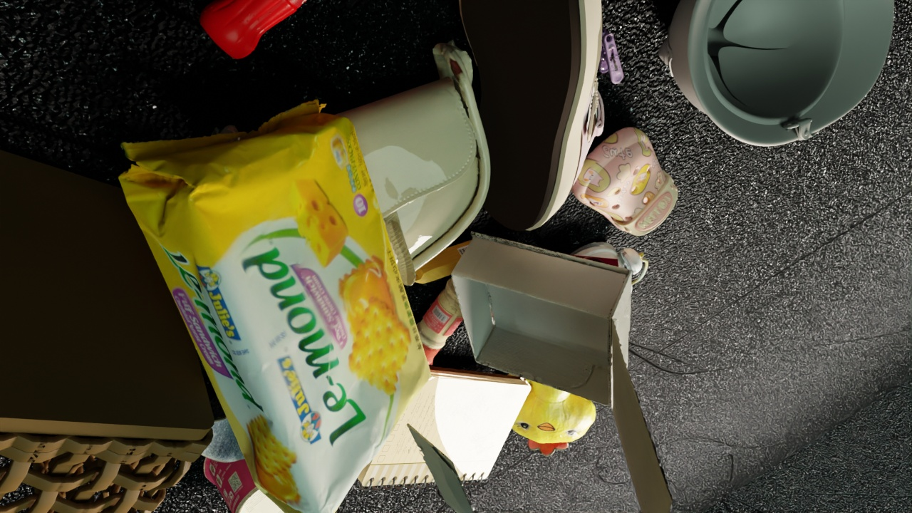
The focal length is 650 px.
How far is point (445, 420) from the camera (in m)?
0.825
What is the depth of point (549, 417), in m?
0.903
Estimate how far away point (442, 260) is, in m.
0.674
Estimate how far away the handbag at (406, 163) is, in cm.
51.3
